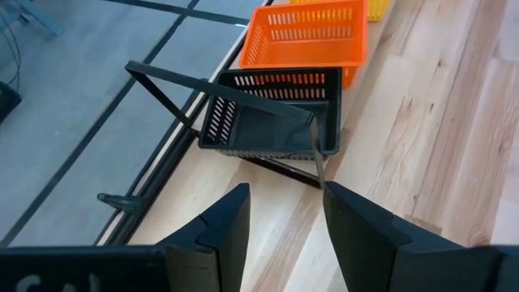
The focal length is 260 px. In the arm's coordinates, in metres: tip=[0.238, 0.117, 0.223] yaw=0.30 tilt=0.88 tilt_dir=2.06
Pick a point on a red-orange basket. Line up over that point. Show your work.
Red-orange basket: at (305, 35)
Where the gripper would land: (314, 259)
Gap right in the picture ≈ 0.019 m (measured in the arm's xy plane; from this camera angle, the point appears left of the landing spot)
Gap up in the picture ≈ 0.311 m
Picture right, in the arm's axes = (cos(yaw), sin(yaw)) = (cos(0.30), sin(0.30)) = (0.955, 0.296)
Picture up, in the arm's axes = (-sin(yaw), cos(yaw)) = (-0.296, 0.955)
Move = gap right × picture right + gap up × picture up = 0.019 × (0.955, 0.296) + 0.311 × (-0.296, 0.955) = (-0.074, 0.303) m
New position = tip + move = (0.238, 0.117) + (-0.074, 0.303) = (0.164, 0.420) m
Distance to move = √((-0.074)² + 0.303²) = 0.312 m
Lined up before the move (within 0.02 m)? 0.312 ≥ 0.02, so no
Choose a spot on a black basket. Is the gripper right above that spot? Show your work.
Black basket: at (246, 132)
Where the gripper would land: (314, 259)
Gap right in the picture ≈ -0.076 m
Gap up in the picture ≈ 0.161 m
Picture right, in the arm's axes = (cos(yaw), sin(yaw)) = (cos(0.30), sin(0.30)) = (0.955, 0.296)
Picture up, in the arm's axes = (-sin(yaw), cos(yaw)) = (-0.296, 0.955)
Move = gap right × picture right + gap up × picture up = -0.076 × (0.955, 0.296) + 0.161 × (-0.296, 0.955) = (-0.120, 0.131) m
New position = tip + move = (0.238, 0.117) + (-0.120, 0.131) = (0.118, 0.248) m
Distance to move = √((-0.120)² + 0.131²) = 0.178 m
Lined up (within 0.02 m)? 0.178 ≥ 0.02, so no
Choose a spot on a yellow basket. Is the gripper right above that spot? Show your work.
Yellow basket: at (374, 11)
Where the gripper would land: (314, 259)
Gap right in the picture ≈ 0.135 m
Gap up in the picture ≈ 0.368 m
Picture right, in the arm's axes = (cos(yaw), sin(yaw)) = (cos(0.30), sin(0.30)) = (0.955, 0.296)
Picture up, in the arm's axes = (-sin(yaw), cos(yaw)) = (-0.296, 0.955)
Move = gap right × picture right + gap up × picture up = 0.135 × (0.955, 0.296) + 0.368 × (-0.296, 0.955) = (0.020, 0.391) m
New position = tip + move = (0.238, 0.117) + (0.020, 0.391) = (0.258, 0.508) m
Distance to move = √(0.020² + 0.391²) = 0.392 m
Lined up (within 0.02 m)? 0.392 ≥ 0.02, so no
